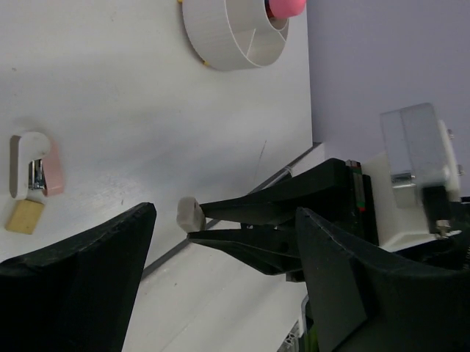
Compute the norm of the vector from the small block near (28, 210) to the pink eraser near (51, 161). A rough figure will do.
Answer: 5cm.
